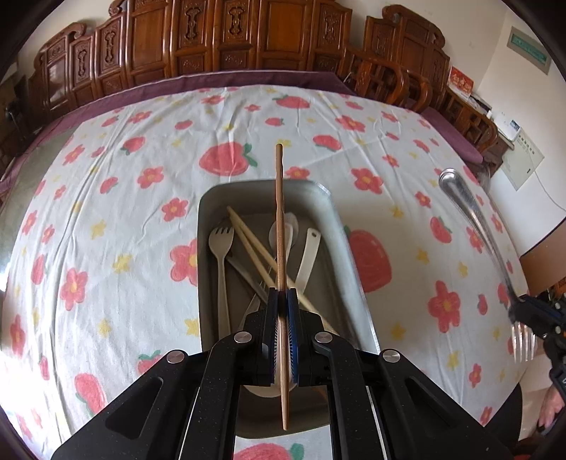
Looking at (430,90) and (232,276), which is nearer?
(232,276)

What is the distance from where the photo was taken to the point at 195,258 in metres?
0.210

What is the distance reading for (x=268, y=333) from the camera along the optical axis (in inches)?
3.30

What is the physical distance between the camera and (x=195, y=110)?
14.22 inches

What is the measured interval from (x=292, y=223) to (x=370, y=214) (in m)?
0.115

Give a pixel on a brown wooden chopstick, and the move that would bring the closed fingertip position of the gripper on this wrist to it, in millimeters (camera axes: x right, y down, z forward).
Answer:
(279,219), offset (-1, -49, 12)

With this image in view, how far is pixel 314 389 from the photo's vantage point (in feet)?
0.526

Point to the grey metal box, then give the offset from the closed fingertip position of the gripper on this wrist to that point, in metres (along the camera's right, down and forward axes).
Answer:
(212, 198), offset (-0.065, -0.074, 0.063)

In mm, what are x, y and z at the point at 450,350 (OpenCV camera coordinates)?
(207, 136, 184)

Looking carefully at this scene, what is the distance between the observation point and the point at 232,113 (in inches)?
14.23

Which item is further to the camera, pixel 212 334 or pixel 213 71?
pixel 213 71

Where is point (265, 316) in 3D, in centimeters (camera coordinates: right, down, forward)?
(-0.8, 3.5, 9.5)

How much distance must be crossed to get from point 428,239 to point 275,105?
1.264 feet

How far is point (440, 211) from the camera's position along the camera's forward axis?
300 millimetres

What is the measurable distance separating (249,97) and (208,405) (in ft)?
1.706

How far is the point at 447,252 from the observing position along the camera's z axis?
0.257 m

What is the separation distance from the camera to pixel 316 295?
206mm

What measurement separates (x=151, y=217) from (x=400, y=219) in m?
0.327
